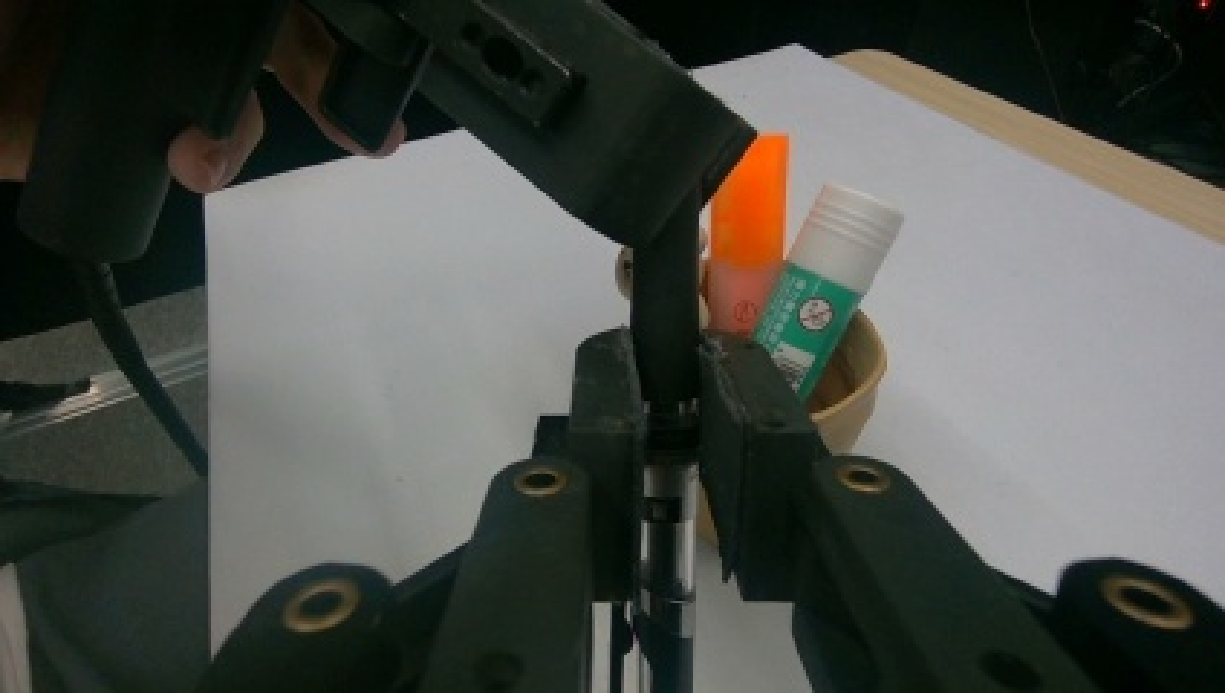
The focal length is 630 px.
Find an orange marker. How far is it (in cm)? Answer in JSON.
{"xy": [749, 197], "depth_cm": 19.3}
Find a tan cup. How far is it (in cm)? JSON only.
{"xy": [862, 339], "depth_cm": 19.1}
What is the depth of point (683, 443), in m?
0.094
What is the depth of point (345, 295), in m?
0.341
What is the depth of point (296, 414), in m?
0.282
